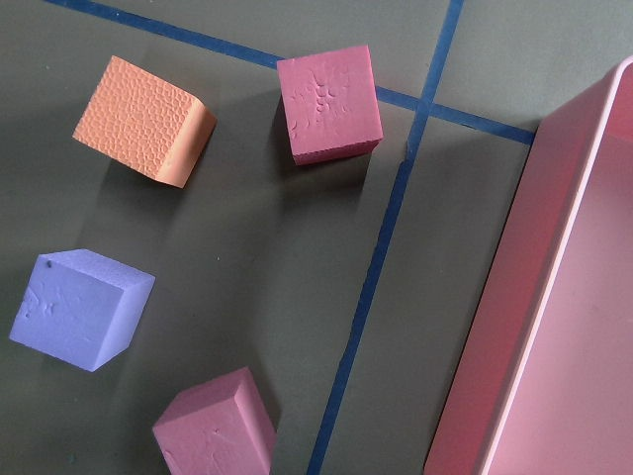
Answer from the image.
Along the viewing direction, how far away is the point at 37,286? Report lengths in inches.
The point at 37,286 sits about 11.7 in away.

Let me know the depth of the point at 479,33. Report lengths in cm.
The point at 479,33 sits about 34.7 cm away.

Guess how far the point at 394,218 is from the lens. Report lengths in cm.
About 35.2 cm.

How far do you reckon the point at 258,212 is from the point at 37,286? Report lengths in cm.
It's about 15.6 cm.

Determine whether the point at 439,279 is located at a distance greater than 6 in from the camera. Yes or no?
Yes

